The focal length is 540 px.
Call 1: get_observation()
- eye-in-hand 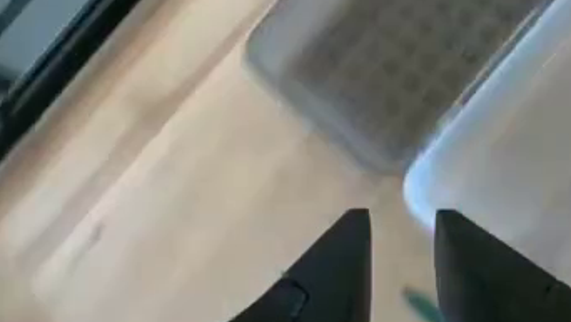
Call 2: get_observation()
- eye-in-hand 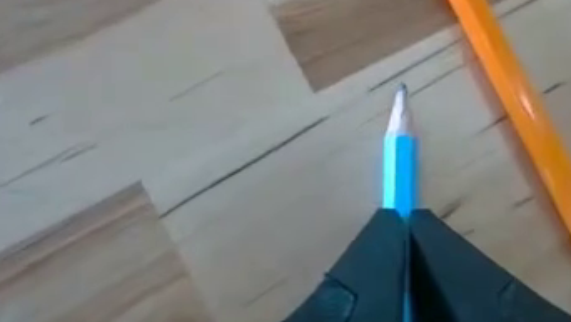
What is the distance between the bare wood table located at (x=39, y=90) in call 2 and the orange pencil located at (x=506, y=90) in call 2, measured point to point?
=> approx. 3.9 inches
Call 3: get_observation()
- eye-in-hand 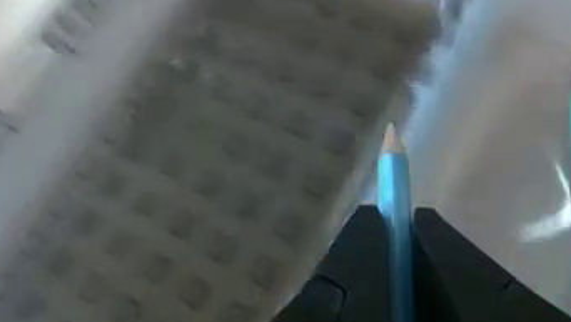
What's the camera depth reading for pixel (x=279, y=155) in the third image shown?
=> approx. 7.8 inches
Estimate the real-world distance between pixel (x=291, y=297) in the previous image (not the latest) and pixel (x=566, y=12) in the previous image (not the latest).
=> approx. 3.6 inches
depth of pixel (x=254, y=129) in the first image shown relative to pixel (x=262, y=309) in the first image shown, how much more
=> approx. 11.7 inches
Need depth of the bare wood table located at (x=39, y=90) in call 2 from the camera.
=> approx. 4.6 inches
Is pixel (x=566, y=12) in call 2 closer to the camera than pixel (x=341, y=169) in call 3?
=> yes
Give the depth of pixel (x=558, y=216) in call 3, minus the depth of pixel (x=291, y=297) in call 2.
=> 1.9 inches
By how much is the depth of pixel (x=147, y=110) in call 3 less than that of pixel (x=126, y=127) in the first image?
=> 7.5 inches
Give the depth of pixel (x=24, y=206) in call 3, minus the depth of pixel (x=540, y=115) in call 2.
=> 4.1 inches
